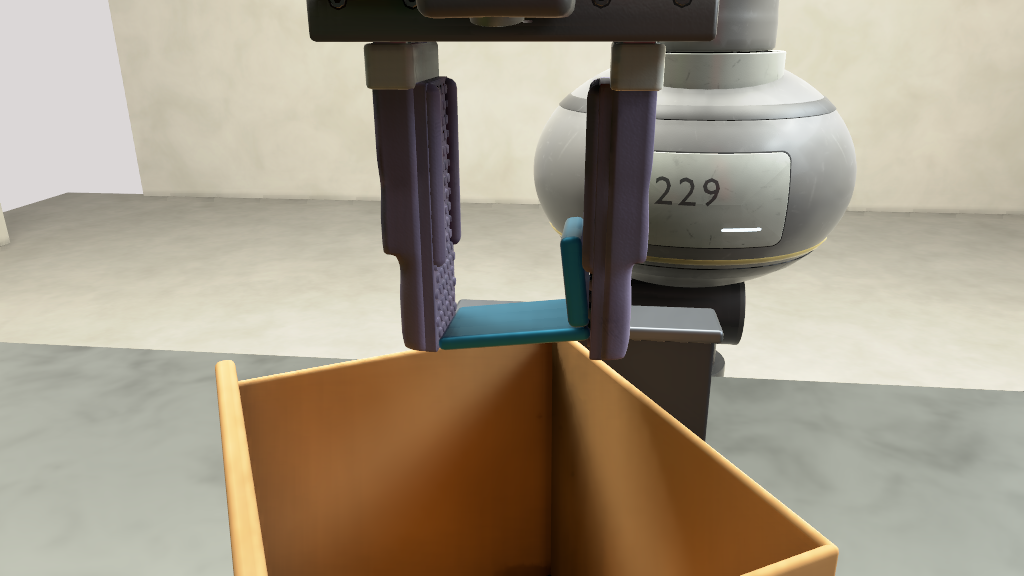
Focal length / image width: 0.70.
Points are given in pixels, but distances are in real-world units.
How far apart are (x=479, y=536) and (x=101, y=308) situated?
3078 millimetres

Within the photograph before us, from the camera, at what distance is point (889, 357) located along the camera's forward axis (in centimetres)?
242.4

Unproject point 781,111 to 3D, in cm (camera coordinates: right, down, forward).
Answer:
(24.4, -16.0, 65.4)

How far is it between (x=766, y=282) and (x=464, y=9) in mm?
3198

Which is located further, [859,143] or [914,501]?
[859,143]

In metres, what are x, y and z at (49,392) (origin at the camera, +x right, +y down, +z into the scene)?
(-0.310, 0.070, 0.484)

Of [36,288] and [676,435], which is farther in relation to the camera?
[36,288]

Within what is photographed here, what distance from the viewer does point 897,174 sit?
4.24 meters

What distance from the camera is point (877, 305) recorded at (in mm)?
2875

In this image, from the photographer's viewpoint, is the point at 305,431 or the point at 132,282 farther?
the point at 132,282

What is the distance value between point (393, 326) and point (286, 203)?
7.478 ft

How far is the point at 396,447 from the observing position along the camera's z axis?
264 mm

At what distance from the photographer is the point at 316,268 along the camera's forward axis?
11.051ft

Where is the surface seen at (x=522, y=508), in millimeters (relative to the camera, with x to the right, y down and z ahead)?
(4, 91, 297)

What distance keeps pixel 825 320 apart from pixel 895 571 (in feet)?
8.59

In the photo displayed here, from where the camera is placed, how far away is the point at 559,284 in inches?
123.45

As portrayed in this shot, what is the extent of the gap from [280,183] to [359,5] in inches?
190.03

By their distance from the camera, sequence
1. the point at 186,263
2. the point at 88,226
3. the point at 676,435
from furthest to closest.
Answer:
the point at 88,226 > the point at 186,263 > the point at 676,435

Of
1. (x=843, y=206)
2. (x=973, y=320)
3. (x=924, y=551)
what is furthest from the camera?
(x=973, y=320)

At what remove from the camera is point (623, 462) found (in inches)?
9.37

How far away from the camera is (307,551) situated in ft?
0.86

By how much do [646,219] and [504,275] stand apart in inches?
120.83

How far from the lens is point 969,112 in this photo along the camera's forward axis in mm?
4077
